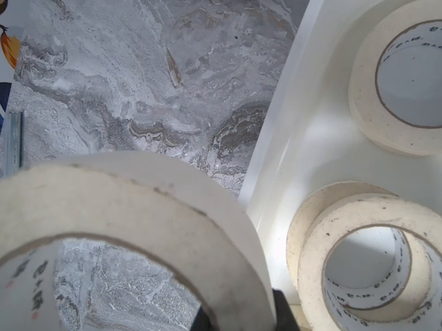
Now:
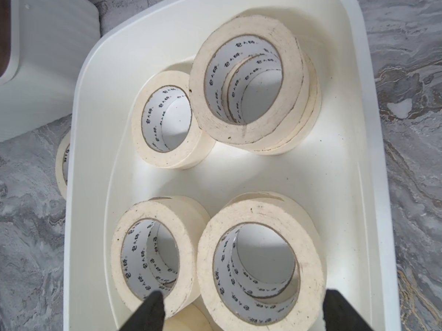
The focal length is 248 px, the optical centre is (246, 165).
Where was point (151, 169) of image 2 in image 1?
[338, 127]
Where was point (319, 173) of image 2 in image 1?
out of view
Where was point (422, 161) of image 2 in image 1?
out of view
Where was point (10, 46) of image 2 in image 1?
out of view
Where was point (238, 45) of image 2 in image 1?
out of view
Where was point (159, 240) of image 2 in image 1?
hidden
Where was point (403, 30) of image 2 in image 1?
out of view
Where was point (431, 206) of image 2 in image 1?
out of view
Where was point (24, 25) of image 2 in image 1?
out of view
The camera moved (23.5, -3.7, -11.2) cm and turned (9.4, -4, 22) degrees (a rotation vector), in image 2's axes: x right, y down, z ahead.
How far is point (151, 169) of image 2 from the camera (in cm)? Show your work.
Same point in image 1: (338, 127)
Lens distortion: small
Without the rotation = (338, 127) rotated by (-9.4, 4, -22) degrees = (342, 132)
Shift in x = 342 - 151 = 191 px
Pixels from centre = 342 - 246 = 96 px
Depth = (focal length · move right - pixels from centre · move ahead) / shift = (248 · 23.5 - 96 · (-11.2)) / 191 = (5828 - (-1075.2)) / 191 = 6903.2 / 191 = 36.1 cm
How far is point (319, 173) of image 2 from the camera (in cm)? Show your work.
Same point in image 1: out of view, so can't triangulate
Depth ≈ 27.1 cm
